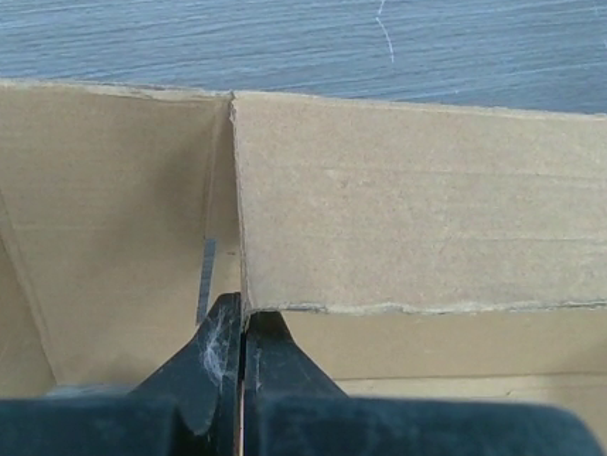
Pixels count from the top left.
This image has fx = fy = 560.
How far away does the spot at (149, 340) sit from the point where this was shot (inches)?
The depth is 9.4 inches.

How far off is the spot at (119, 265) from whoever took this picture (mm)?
Estimated at 194 millimetres.

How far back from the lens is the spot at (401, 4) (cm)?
Roughly 34.3 centimetres.

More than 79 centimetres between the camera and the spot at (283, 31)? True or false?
False.

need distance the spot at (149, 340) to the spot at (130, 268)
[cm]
5.5 centimetres or so.

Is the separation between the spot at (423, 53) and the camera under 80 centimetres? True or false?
True.

